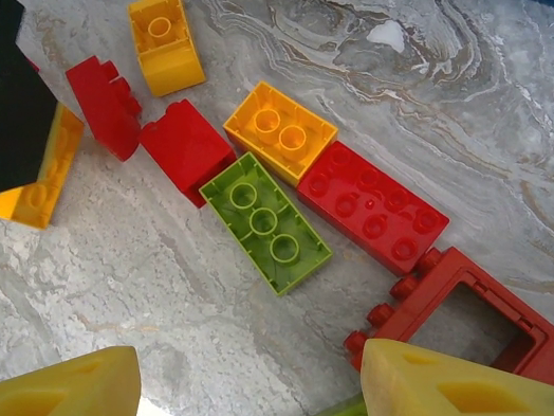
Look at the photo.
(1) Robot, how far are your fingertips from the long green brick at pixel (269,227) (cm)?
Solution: 11.0
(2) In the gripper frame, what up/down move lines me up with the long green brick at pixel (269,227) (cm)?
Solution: 2.3 down
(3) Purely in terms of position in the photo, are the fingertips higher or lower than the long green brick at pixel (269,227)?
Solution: lower
